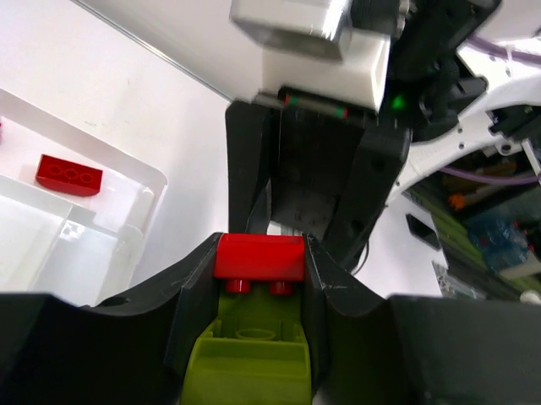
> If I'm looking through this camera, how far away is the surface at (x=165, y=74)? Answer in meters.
0.602 meters
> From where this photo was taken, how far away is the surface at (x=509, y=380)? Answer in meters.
0.030 meters
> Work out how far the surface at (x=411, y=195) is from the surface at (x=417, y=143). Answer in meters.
0.889 meters
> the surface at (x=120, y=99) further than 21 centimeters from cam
yes
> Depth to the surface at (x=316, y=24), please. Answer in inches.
4.3 inches
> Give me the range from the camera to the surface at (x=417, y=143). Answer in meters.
0.267 meters
